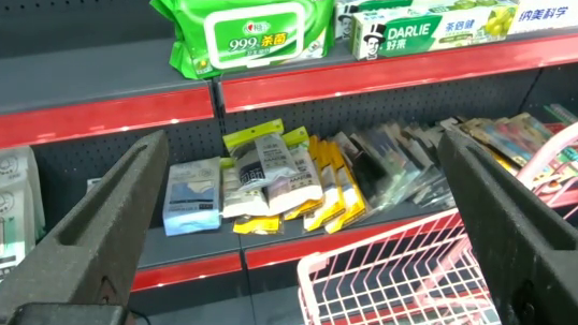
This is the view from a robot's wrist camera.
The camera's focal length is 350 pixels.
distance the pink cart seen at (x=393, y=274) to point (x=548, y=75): 74.6 cm.
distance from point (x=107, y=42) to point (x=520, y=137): 110.9 cm.
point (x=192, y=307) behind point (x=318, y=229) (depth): 27.5 cm.
